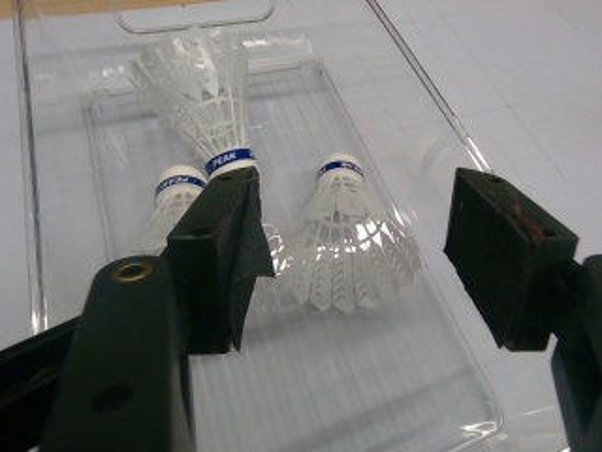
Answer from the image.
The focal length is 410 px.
**Question:** How much farther into the scene does pixel x=196, y=162 lie than the tray at pixel x=360, y=375? Measure in cm. Roughly is fine.
**Answer:** 5 centimeters

**Question:** Does the gap between the lens and pixel x=140, y=63 exceed 10 centimeters? Yes or no?
**Answer:** yes

**Question:** Pixel x=204, y=400 vs pixel x=360, y=110: is the first one nearer the camera? Yes or no?
**Answer:** yes

**Question:** How far from the camera would you say pixel x=463, y=394 is? Measure in cm. Roughly is fine.
**Answer:** 19 centimeters

**Question:** Is the gap between the camera and pixel x=348, y=409 smaller than 10 centimeters? Yes or no?
**Answer:** no

